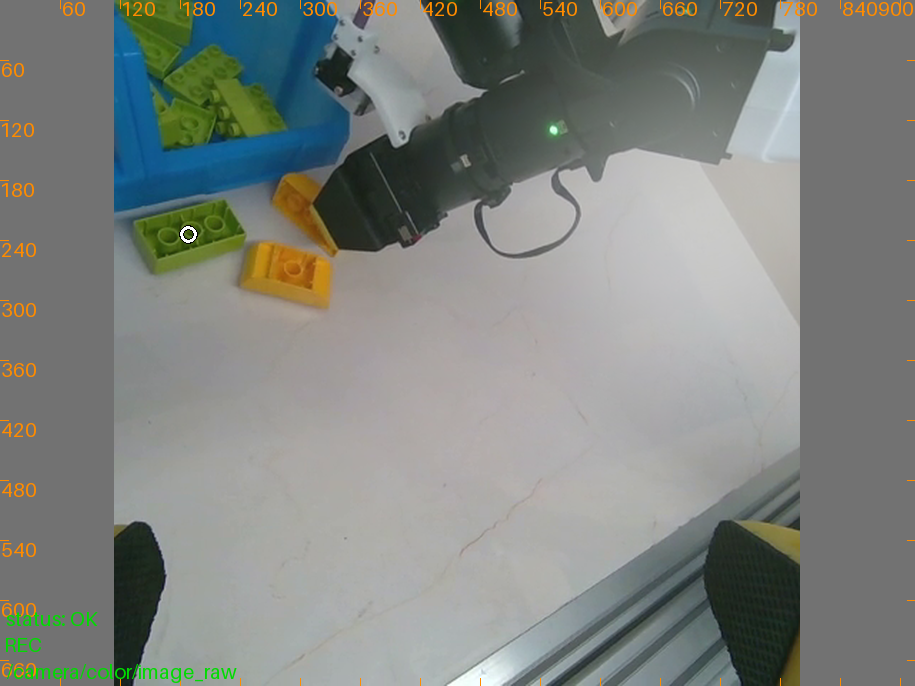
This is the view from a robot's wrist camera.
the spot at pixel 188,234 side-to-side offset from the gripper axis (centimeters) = 15.9 to the left
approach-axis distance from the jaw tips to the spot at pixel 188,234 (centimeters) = 29.8
